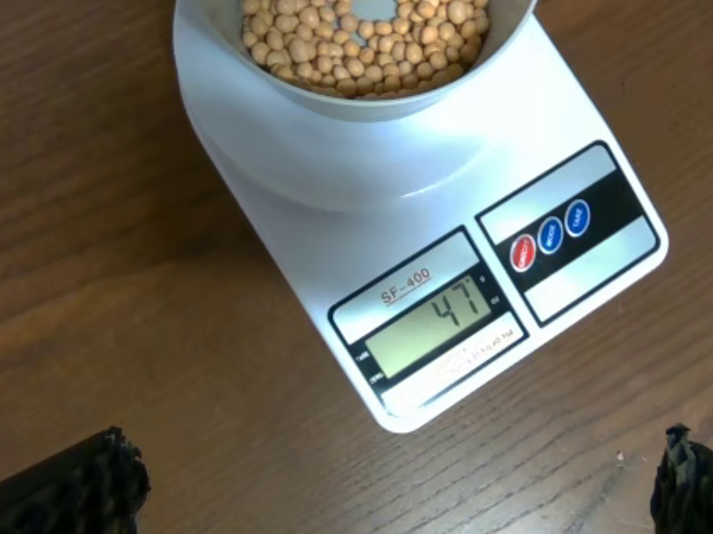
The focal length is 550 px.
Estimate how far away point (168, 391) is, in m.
0.232
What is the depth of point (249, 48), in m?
0.201
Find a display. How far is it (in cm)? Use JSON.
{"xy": [457, 308], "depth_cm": 22.8}
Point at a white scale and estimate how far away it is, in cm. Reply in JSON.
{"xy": [457, 220], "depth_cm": 22.8}
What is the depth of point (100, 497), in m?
0.086
